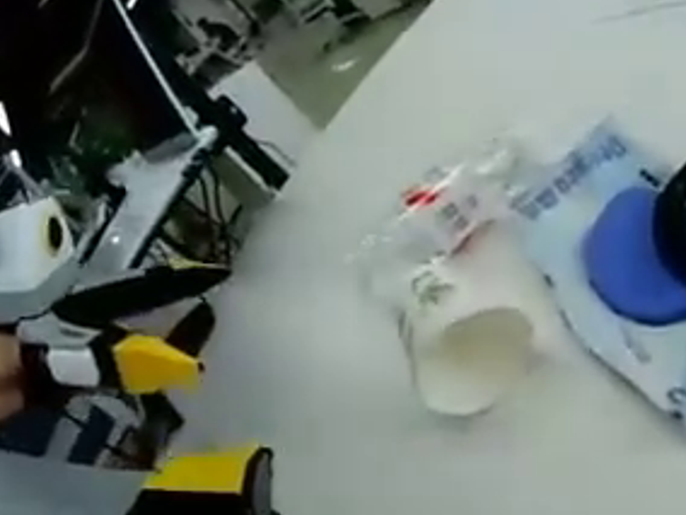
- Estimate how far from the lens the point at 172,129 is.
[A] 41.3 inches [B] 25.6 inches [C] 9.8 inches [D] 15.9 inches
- [B] 25.6 inches
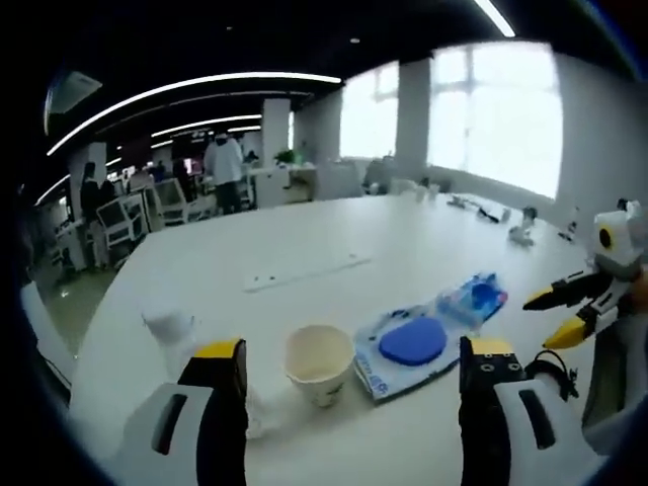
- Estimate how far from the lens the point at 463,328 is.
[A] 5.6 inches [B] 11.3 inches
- [B] 11.3 inches
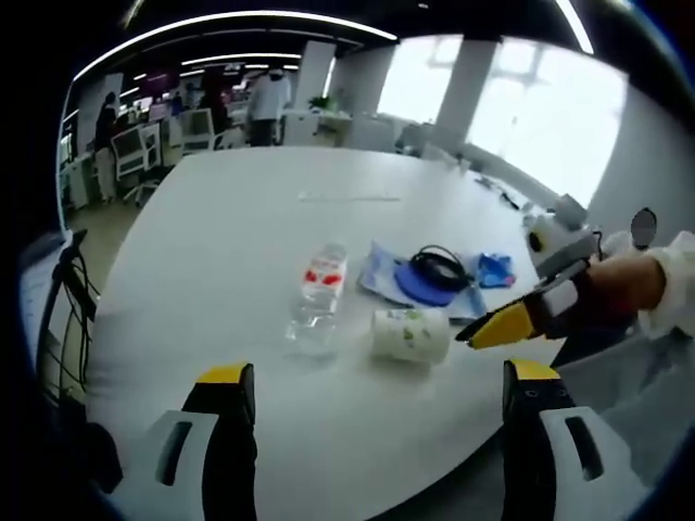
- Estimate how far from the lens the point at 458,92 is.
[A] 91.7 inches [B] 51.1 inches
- [A] 91.7 inches
